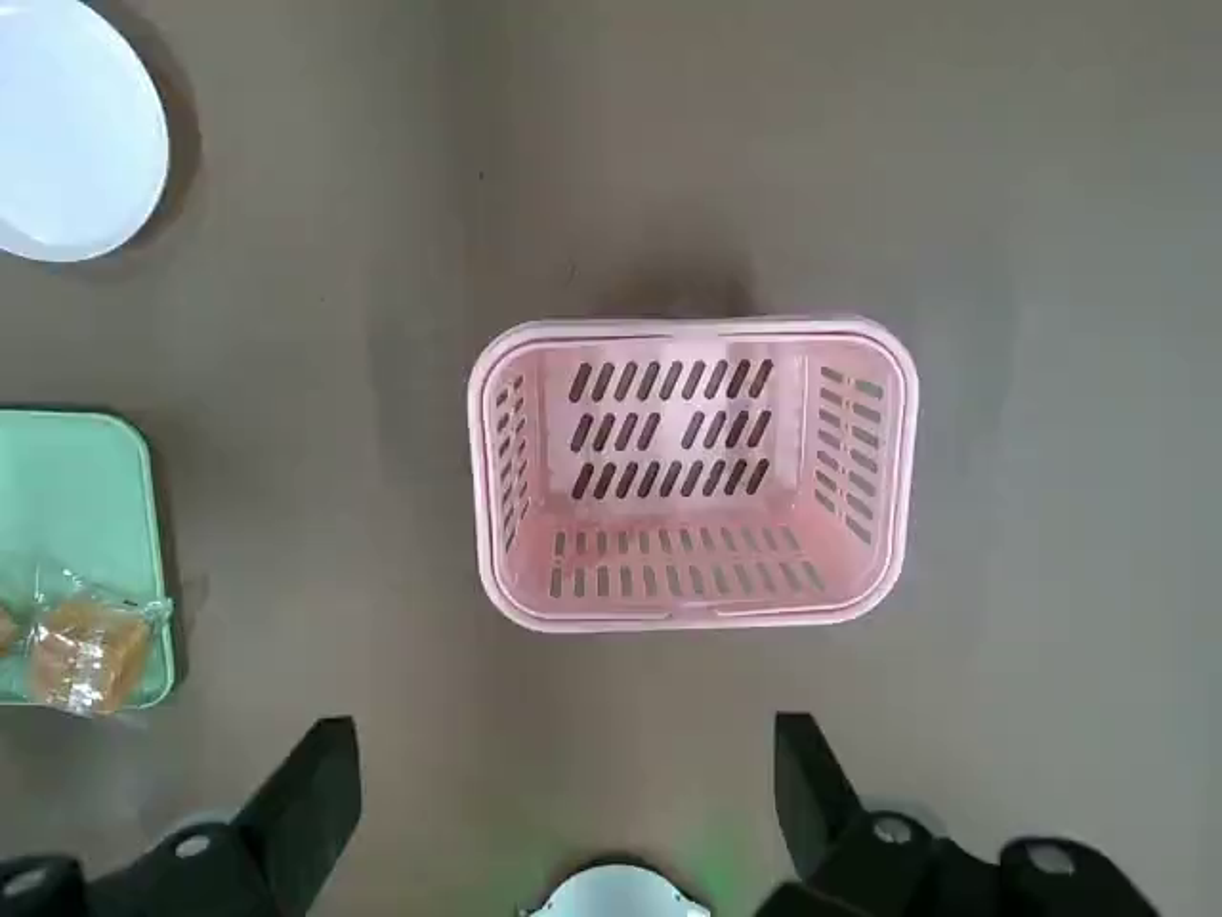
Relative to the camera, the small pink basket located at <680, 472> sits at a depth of 616mm.
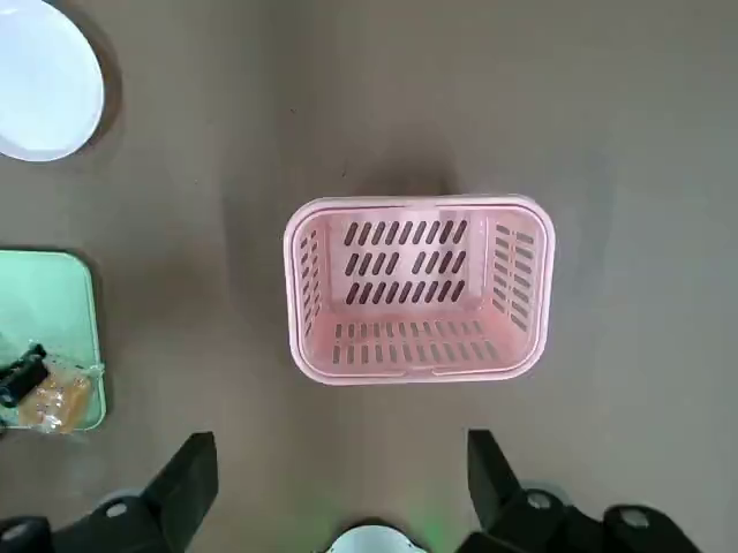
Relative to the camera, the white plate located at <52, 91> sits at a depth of 539mm.
